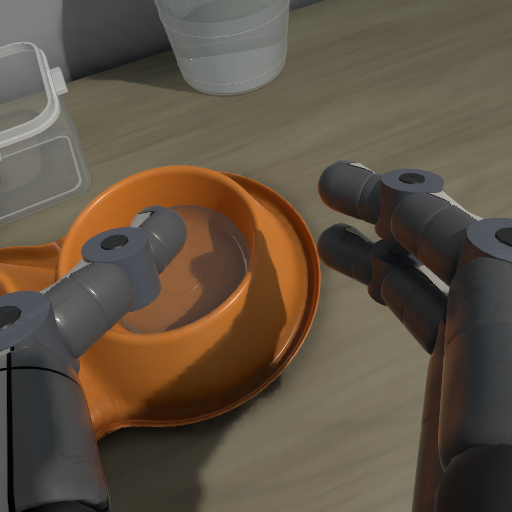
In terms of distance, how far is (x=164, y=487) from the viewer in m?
0.164

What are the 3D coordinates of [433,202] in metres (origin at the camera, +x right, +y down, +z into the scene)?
(0.042, -0.013, 0.088)

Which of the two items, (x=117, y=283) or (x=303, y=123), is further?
(x=303, y=123)

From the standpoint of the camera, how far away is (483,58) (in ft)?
0.971

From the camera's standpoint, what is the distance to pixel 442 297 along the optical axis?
0.094 m

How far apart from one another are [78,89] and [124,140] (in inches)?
3.49

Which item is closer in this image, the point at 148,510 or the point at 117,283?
the point at 117,283

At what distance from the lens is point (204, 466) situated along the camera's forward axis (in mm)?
167

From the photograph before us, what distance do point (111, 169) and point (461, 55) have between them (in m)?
0.290

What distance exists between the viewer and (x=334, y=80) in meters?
0.299

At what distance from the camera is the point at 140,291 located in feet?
0.346

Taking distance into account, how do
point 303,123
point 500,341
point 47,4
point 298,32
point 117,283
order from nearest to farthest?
point 500,341
point 117,283
point 303,123
point 47,4
point 298,32

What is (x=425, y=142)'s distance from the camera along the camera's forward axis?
0.255m

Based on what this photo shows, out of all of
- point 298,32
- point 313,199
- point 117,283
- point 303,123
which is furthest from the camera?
point 298,32

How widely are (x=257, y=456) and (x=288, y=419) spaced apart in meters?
0.021

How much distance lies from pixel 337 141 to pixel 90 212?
17.0 cm

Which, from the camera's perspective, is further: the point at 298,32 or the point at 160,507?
the point at 298,32

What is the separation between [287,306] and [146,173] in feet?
0.343

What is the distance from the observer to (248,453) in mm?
168

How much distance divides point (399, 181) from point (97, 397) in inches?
6.57

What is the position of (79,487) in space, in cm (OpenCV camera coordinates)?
(-2.5, 3.3, 5.3)

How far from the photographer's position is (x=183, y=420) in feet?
0.561

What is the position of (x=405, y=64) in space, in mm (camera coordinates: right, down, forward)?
(121, -155, 301)
